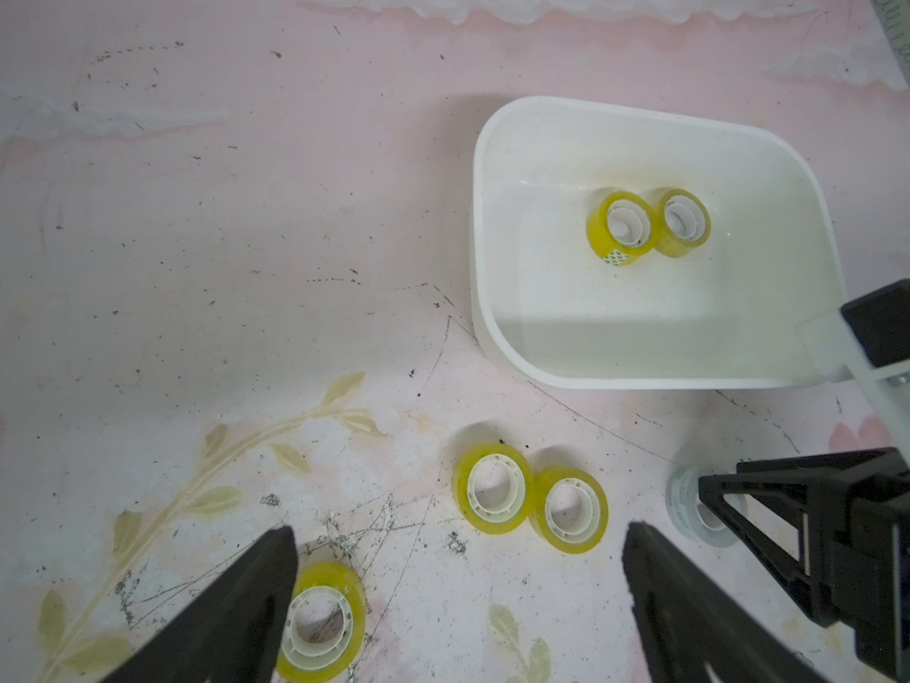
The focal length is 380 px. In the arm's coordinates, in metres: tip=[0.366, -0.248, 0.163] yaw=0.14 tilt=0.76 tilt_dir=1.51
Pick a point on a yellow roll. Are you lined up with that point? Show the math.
Yellow roll: at (575, 539)
Spot straight below the gripper: (416, 489)
Gap right in the picture: about 0.094 m
Gap up in the picture: about -0.027 m
Picture right, in the arm's axes = (cos(yaw), sin(yaw)) = (cos(0.14), sin(0.14)) = (0.990, 0.140)
Picture up, in the arm's axes = (-sin(yaw), cos(yaw)) = (-0.140, 0.990)
Move = gap right * picture right + gap up * picture up = 0.094 * (0.990, 0.140) + (-0.027) * (-0.140, 0.990) = (0.097, -0.014) m
Target = tip + move = (0.366, -0.248) + (0.097, -0.014) = (0.463, -0.262) m
Distance to move = sqrt(0.097^2 + (-0.014)^2) = 0.098 m
Lined up (within 0.02 m)? 0.098 >= 0.02, so no
